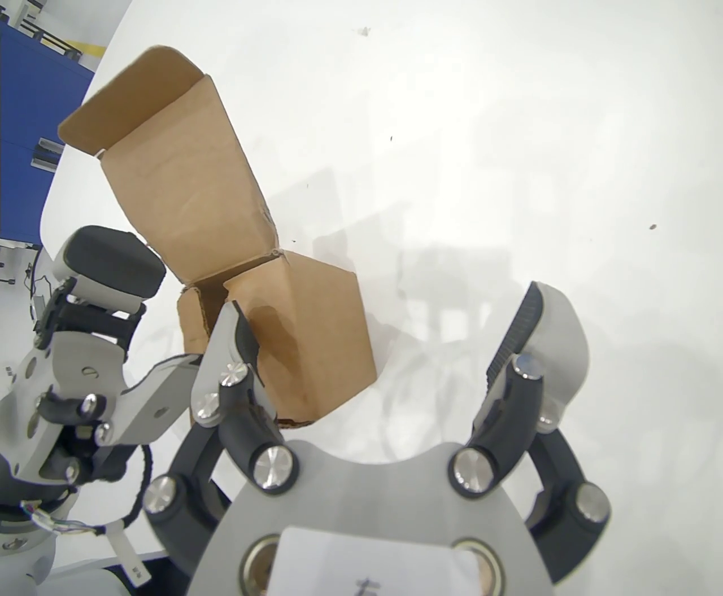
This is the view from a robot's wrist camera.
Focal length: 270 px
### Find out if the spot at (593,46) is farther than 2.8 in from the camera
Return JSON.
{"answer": true}

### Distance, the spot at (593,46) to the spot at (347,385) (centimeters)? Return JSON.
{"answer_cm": 25.6}

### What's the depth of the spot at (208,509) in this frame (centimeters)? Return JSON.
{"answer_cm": 6.1}

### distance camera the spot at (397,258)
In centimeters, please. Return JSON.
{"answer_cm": 19.0}

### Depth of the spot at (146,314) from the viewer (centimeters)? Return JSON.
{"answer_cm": 27.9}

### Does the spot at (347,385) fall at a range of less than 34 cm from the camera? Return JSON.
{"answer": true}

